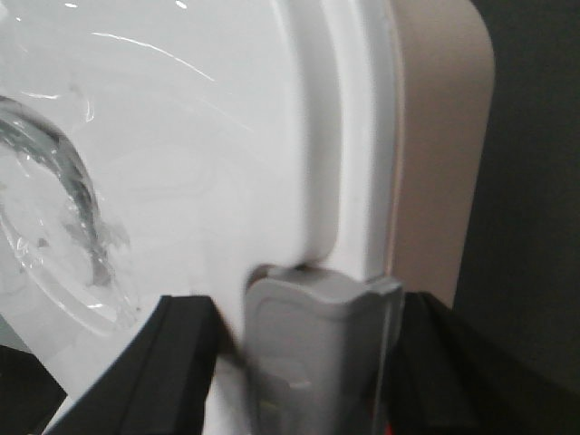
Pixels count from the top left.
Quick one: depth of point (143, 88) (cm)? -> That's 10.6 centimetres.
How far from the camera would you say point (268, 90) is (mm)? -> 81 millimetres, roughly.
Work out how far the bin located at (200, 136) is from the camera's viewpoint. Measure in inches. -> Maybe 3.8 inches.
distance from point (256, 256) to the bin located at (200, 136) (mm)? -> That's roughly 29 millimetres.
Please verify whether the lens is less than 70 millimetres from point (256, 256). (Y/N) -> N
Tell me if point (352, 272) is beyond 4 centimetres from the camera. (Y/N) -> Y
